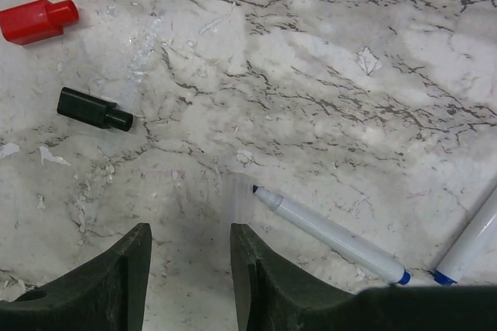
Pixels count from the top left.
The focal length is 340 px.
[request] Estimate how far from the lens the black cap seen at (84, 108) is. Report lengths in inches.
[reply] About 6.0 in.
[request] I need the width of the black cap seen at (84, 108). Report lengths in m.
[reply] It measures about 0.012 m.
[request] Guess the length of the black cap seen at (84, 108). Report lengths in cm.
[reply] Maybe 3.5 cm.
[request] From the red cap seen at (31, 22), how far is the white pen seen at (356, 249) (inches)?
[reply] Roughly 7.1 in.
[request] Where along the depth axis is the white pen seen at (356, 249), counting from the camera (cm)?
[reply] Close to 16.0 cm.
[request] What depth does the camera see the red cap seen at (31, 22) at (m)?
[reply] Close to 0.148 m.
